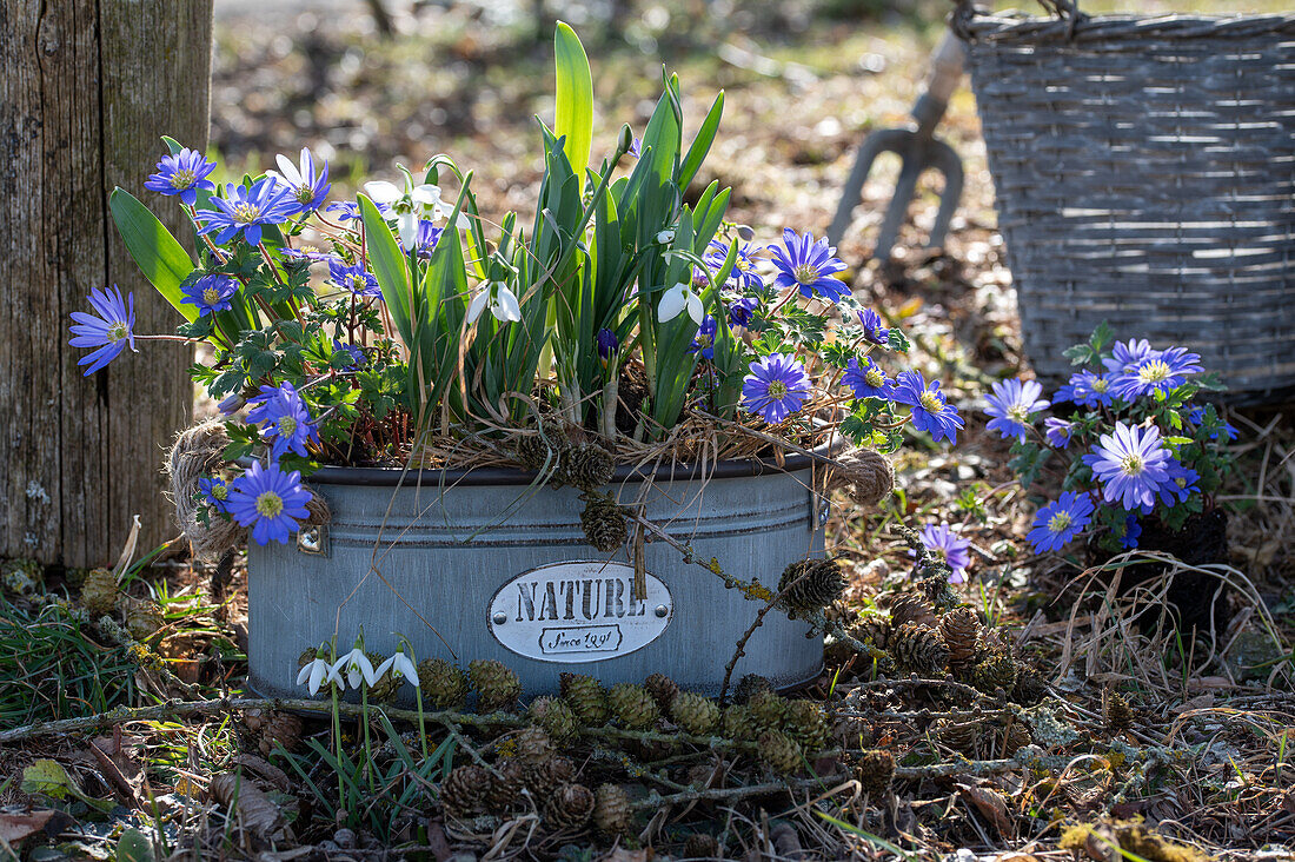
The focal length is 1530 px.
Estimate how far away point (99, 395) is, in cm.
89.4
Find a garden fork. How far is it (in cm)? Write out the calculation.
Location: (914, 157)
Edge pixels: (875, 256), (960, 40)
Size in the image = sqrt((960 - 875)^2 + (256 - 40)^2) = 232 px
Physical size: about 21.2 cm
Depth = focal length * physical size / size in the image = 1530 * 21.2 / 232 = 139.8 cm
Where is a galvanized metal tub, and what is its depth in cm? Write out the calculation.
Location: (555, 604)
Edge pixels: (247, 584), (818, 554)
Size in the image = sqrt((818 - 247)^2 + (584 - 554)^2) = 572 px
Physical size: about 27.9 cm
Depth = focal length * physical size / size in the image = 1530 * 27.9 / 572 = 74.6 cm
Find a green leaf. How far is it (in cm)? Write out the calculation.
Location: (572, 98)
Edge pixels: (565, 24), (580, 176)
Size in the image = sqrt((580 - 565)^2 + (176 - 24)^2) = 153 px
Physical size: about 7.4 cm
Depth = focal length * physical size / size in the image = 1530 * 7.4 / 153 = 74.0 cm
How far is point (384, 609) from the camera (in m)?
0.745
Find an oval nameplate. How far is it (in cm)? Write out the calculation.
Location: (578, 612)
Edge pixels: (487, 616), (673, 608)
Size in the image = sqrt((673 - 487)^2 + (616 - 608)^2) = 186 px
Physical size: about 9.1 cm
Depth = focal length * physical size / size in the image = 1530 * 9.1 / 186 = 74.9 cm
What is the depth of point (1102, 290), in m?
1.063
